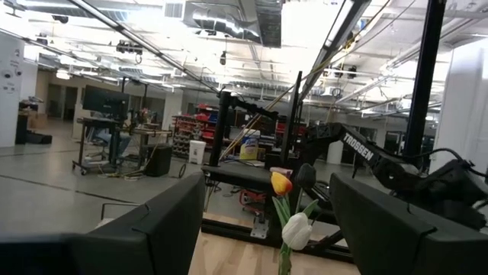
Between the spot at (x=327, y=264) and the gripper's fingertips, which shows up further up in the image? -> The gripper's fingertips are further up in the image.
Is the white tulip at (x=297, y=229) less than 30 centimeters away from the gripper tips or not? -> yes
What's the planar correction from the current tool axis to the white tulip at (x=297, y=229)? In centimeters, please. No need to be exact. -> It's 5 centimeters right and 16 centimeters down in the gripper's frame.
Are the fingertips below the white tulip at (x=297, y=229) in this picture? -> No.
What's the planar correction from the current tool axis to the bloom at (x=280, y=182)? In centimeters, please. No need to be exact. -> The sideways and vertical offset from the gripper's axis to the bloom at (x=280, y=182) is 5 centimeters right and 17 centimeters down.
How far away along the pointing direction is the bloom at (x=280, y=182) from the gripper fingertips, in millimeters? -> I'd say 294 millimeters.
